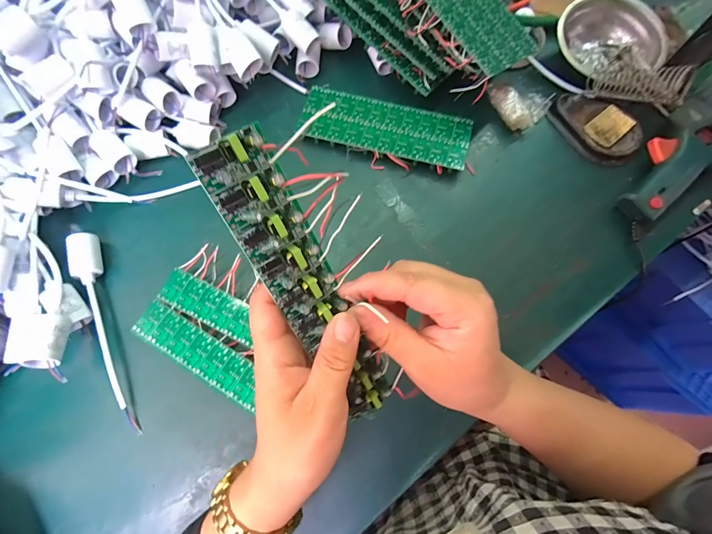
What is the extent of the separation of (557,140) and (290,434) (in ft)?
1.45

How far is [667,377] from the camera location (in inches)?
31.69

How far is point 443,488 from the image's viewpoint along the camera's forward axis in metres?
0.32

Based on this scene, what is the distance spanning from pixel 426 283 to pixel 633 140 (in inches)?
15.41

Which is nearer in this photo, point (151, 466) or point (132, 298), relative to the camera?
point (151, 466)

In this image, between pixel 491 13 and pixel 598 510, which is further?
pixel 491 13

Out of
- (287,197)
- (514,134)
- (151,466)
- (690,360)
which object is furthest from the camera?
(690,360)

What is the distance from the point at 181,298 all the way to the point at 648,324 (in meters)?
0.97

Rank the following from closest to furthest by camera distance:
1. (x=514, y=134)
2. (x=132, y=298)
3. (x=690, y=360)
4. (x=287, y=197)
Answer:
(x=287, y=197), (x=132, y=298), (x=514, y=134), (x=690, y=360)

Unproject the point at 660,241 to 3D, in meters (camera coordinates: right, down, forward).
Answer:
(0.345, -0.029, 0.387)

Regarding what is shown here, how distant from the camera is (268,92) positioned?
447mm

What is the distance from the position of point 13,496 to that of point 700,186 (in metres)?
0.77

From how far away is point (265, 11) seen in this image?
434 millimetres

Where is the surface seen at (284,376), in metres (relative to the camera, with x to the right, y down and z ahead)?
(-0.039, 0.060, 0.187)

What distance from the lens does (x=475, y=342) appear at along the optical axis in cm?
18.8

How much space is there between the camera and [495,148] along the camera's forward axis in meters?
0.42

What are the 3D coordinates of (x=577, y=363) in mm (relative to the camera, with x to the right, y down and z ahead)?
(694, 301, 1071)

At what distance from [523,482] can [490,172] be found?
32.5 cm

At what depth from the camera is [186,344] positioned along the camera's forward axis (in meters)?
0.34

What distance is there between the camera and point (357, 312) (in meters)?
0.19

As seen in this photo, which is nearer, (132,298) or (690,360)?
(132,298)

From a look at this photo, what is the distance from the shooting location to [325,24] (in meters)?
0.43

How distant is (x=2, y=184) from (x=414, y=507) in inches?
19.92
